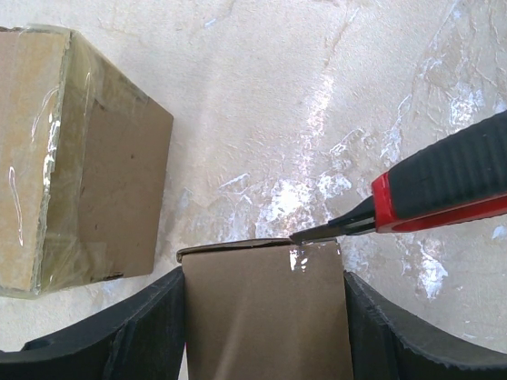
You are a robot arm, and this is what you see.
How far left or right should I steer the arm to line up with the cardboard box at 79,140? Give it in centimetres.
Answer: 8.5 cm to the left
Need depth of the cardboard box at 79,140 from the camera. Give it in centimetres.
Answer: 15.8 cm
